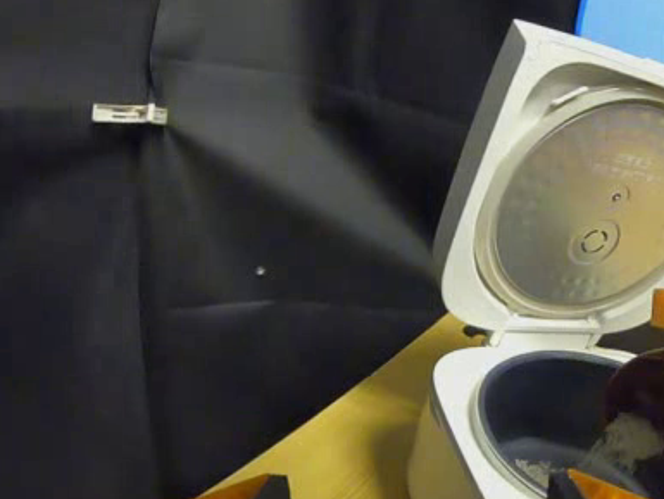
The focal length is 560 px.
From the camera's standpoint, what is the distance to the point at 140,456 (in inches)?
30.26

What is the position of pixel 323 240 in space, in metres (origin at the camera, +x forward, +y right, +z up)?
(0.792, -0.013, 0.014)

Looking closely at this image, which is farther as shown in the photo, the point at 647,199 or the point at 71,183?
the point at 71,183

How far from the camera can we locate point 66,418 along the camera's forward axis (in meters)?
0.655

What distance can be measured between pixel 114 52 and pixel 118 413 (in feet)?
1.766

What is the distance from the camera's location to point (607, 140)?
0.319 meters

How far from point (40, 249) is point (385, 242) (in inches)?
18.23

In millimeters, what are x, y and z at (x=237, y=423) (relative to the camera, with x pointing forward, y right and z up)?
(853, -162, -318)

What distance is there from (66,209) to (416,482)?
0.498 meters

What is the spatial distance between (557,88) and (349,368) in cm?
68.2

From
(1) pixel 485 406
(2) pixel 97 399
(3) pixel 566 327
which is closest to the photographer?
(1) pixel 485 406

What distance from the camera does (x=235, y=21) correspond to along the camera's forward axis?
650 millimetres

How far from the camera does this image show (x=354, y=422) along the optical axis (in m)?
0.490

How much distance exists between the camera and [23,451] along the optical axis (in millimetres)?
609

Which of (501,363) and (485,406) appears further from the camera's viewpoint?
(501,363)

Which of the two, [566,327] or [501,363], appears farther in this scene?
[566,327]

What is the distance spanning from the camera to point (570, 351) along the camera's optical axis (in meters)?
0.400

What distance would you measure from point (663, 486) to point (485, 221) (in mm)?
290

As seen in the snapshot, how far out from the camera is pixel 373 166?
72.6cm

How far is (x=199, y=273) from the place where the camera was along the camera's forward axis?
76.3 centimetres

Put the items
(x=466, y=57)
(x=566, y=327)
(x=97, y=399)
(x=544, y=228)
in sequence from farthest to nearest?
(x=97, y=399), (x=466, y=57), (x=566, y=327), (x=544, y=228)

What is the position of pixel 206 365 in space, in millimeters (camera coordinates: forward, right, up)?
(796, -191, -193)

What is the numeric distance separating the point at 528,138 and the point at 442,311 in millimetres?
546
